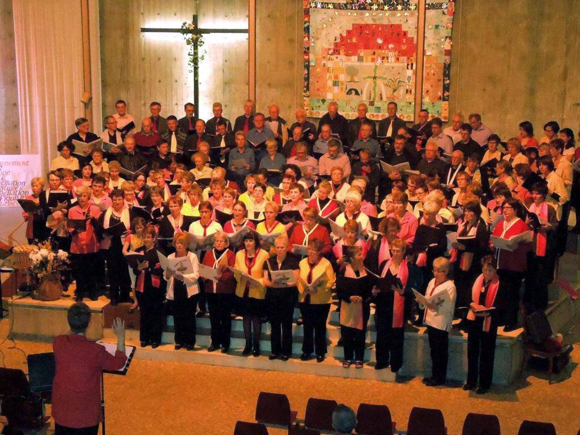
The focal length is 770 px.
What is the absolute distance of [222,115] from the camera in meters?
13.2

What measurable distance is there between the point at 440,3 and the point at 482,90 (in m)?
1.52

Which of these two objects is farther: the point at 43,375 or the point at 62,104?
the point at 62,104

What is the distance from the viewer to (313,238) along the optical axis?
7.66m

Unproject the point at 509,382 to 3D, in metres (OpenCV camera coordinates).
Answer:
(2.10, 1.58, 7.38)

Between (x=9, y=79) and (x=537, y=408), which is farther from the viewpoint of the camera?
(x=9, y=79)

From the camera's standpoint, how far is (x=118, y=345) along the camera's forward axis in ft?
15.9

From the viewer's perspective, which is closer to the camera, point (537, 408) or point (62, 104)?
point (537, 408)

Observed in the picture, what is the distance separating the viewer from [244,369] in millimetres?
7762

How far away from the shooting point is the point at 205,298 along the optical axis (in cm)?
824

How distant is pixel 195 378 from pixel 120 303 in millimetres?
1431

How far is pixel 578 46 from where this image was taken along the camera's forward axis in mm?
11805

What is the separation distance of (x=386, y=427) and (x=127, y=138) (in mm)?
6395

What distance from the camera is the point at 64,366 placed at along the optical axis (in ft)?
15.6

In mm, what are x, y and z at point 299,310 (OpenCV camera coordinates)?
(107, 1004, 8359)

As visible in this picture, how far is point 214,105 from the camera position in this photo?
11.2 metres

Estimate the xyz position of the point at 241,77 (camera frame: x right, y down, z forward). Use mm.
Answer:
(-823, -2384, 13117)

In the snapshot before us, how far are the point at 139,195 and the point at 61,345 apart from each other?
15.4 ft

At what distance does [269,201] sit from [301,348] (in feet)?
5.22

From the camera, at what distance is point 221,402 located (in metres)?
6.93

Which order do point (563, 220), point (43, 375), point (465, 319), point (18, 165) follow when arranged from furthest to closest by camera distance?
point (18, 165), point (563, 220), point (465, 319), point (43, 375)

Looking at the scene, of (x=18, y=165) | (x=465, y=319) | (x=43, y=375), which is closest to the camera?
(x=43, y=375)

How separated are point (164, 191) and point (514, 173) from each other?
4.16 m
